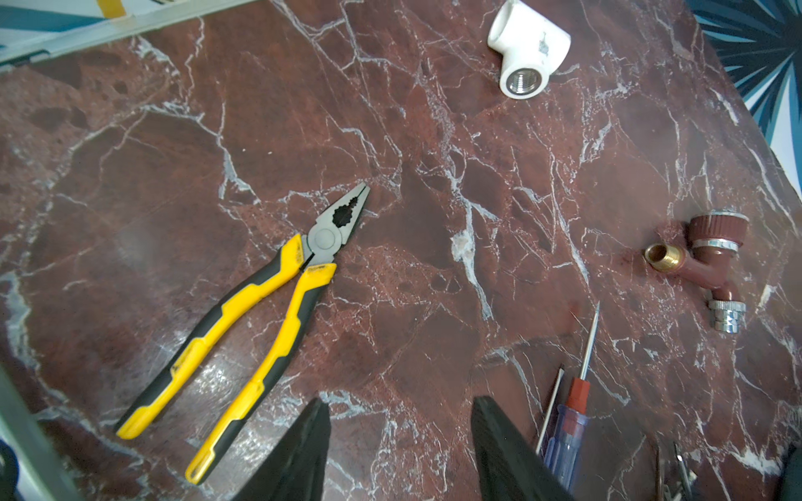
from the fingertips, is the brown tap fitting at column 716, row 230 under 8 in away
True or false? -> false
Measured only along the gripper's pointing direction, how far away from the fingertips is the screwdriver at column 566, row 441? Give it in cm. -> 6.1 cm
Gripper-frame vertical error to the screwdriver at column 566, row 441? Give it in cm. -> down: 12.2 cm
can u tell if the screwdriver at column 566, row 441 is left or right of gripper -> right
